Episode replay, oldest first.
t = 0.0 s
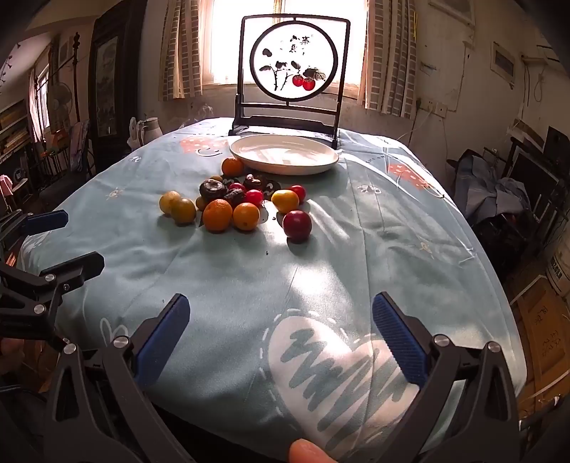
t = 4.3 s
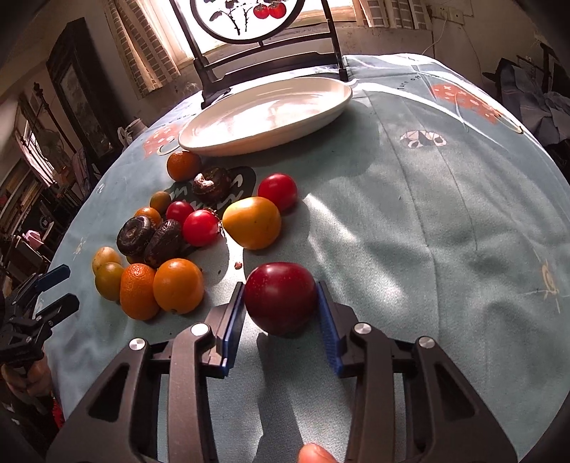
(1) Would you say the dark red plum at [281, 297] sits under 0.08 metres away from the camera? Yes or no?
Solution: no
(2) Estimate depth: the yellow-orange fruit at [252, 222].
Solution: Roughly 0.142 metres.
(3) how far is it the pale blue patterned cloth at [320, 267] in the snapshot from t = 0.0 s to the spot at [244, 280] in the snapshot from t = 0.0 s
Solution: The distance is about 0.089 metres.
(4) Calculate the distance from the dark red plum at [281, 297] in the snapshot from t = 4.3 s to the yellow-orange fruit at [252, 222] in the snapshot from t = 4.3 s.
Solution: roughly 0.059 metres
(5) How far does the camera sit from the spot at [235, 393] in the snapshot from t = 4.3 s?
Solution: 0.101 metres.
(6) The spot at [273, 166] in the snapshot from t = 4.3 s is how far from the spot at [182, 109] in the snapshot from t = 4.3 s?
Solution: 0.550 metres
